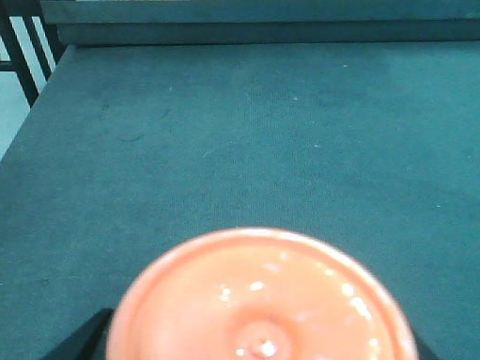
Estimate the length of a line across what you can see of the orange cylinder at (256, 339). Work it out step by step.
Real size ≈ 5.7 cm
Opposite edges: (109, 339), (412, 339)
Apparent size = 412 - 109 = 303 px
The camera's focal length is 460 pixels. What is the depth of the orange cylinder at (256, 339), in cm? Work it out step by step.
Depth = focal length * real size / apparent size = 460 * 5.7 / 303 = 8.7 cm
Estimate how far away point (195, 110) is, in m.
0.702
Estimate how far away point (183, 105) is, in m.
0.712
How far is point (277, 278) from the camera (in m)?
0.096
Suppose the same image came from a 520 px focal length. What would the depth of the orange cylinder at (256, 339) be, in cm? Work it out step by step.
Depth = focal length * real size / apparent size = 520 * 5.7 / 303 = 9.8 cm
